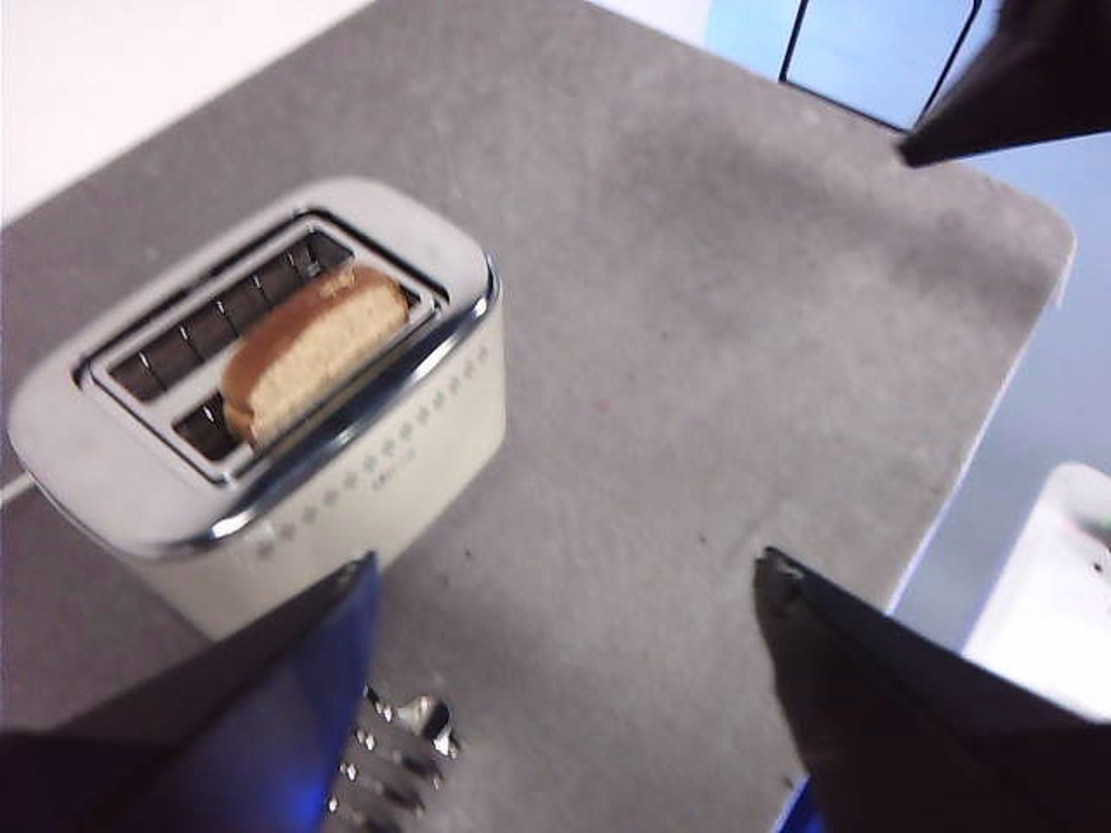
### Measure the width of the slice at pixel (315, 347) from the image. Use centimetres.
The estimated width of the slice at pixel (315, 347) is 4.8 centimeters.

### the depth at the slice at pixel (315, 347) (centimetres)?
Relative to the camera, the slice at pixel (315, 347) sits at a depth of 39.8 centimeters.

### Give me the longest visible dimension of the slice at pixel (315, 347). Use centimetres.
The maximum extent of the slice at pixel (315, 347) is roughly 11.5 centimeters.

